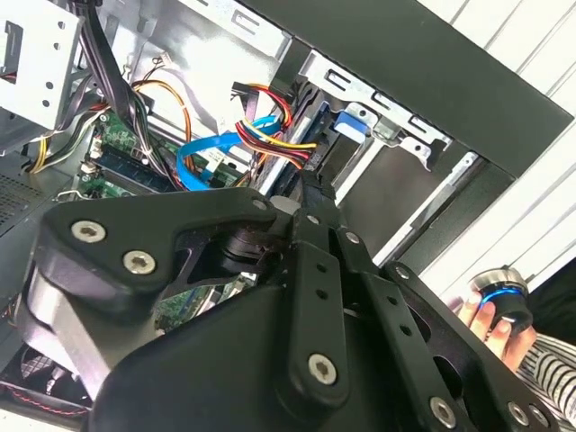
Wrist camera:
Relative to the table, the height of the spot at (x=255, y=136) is 15.0 cm.
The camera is 34.3 cm above the table.
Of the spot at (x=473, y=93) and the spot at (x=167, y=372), the spot at (x=473, y=93) is lower.
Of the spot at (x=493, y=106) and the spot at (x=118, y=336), the spot at (x=118, y=336) is higher.
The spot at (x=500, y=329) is 6.6 cm above the table.
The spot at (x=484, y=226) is 0.0 cm above the table.
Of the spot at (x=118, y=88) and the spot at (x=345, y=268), the spot at (x=118, y=88) is lower.
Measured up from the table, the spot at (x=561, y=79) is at 0.0 cm.
